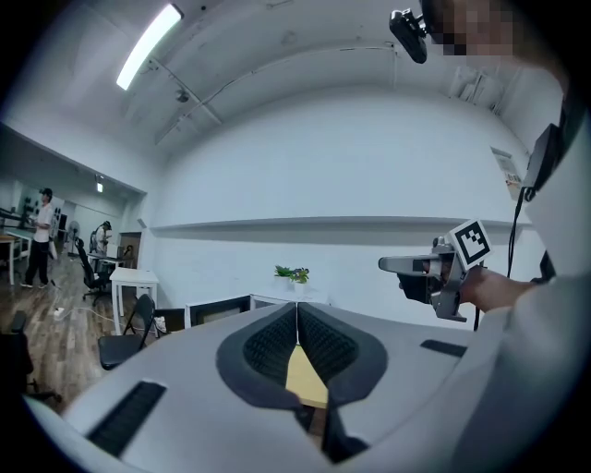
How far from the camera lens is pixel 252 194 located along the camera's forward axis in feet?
3.603

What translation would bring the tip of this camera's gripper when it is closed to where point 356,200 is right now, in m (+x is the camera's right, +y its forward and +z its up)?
(0.373, 0.709, 0.274)

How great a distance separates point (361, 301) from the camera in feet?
2.758

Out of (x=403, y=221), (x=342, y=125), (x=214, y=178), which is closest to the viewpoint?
(x=403, y=221)

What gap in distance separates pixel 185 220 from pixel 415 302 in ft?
7.572

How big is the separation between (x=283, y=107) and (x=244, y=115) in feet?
2.096

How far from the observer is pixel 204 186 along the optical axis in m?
1.374

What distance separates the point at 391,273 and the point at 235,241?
4.337 ft

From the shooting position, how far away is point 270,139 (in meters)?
1.178

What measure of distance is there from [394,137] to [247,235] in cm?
147.4

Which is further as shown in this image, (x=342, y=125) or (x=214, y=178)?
(x=214, y=178)

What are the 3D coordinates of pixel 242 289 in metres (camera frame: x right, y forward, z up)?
(-0.474, 1.139, -0.474)

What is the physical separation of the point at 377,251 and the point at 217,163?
6.002 ft

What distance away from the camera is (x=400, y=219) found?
77.2 cm

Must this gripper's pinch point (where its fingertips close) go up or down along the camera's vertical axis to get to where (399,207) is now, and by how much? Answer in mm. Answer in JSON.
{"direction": "up", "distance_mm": 229}

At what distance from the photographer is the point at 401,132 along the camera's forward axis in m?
0.787

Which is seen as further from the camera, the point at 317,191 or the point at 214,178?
the point at 214,178

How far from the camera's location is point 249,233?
1.225m

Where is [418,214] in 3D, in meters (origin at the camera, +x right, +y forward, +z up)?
(0.747, 0.683, 0.130)

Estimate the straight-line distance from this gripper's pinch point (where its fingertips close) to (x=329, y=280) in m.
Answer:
0.894

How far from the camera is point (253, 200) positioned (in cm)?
107.9

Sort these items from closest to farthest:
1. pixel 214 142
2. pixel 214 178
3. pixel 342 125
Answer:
pixel 342 125, pixel 214 178, pixel 214 142

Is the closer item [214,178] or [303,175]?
[303,175]

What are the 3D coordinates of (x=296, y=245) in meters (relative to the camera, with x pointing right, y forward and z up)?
(0.006, 1.061, -0.071)

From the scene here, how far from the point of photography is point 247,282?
113.8cm

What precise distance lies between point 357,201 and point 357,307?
0.700 m

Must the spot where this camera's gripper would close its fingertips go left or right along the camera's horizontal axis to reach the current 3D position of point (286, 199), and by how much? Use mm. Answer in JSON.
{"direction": "left", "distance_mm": 76}
